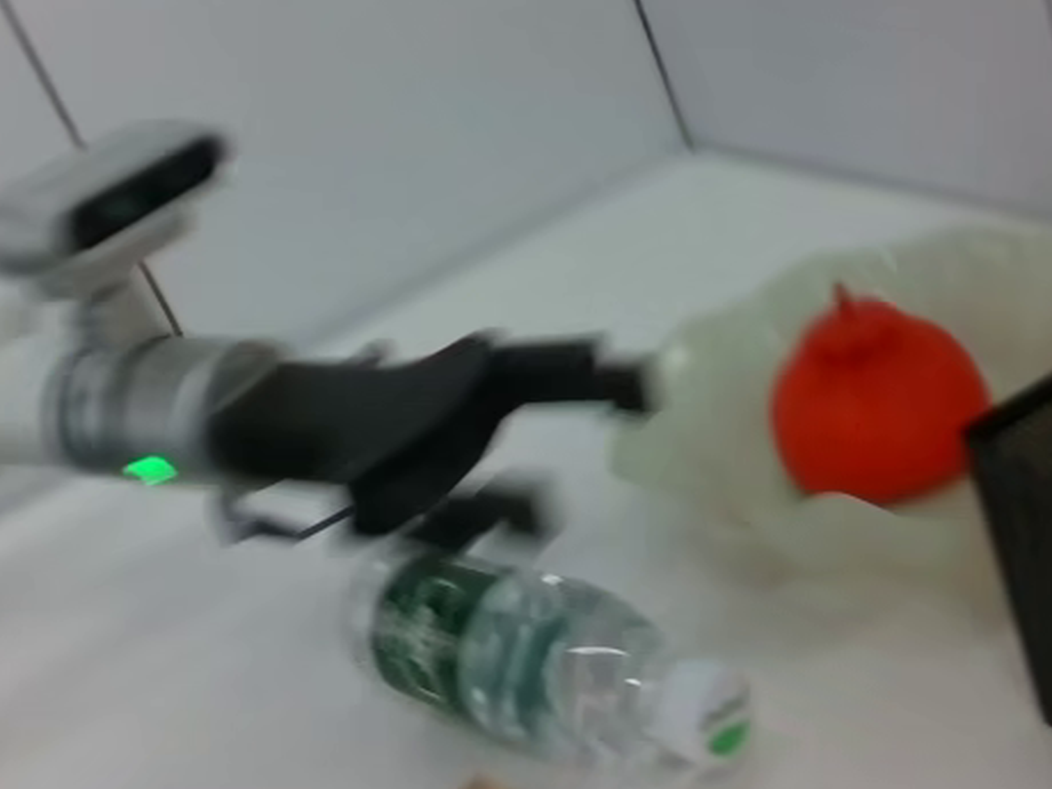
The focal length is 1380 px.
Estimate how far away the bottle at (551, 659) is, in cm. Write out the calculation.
Actual size ≈ 6.2 cm
Edges: (517, 746), (582, 583)
Apparent size = sqrt((582 - 517)^2 + (746 - 583)^2) = 175 px
Depth = focal length * actual size / apparent size = 1380 * 6.2 / 175 = 48.9 cm
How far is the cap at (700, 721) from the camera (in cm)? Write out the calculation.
Actual size ≈ 3.2 cm
Edges: (690, 760), (717, 661)
Apparent size = sqrt((717 - 690)^2 + (760 - 661)^2) = 103 px
Depth = focal length * actual size / apparent size = 1380 * 3.2 / 103 = 42.9 cm
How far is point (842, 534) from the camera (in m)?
0.504
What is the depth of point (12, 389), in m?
0.554
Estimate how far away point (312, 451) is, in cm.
46.8
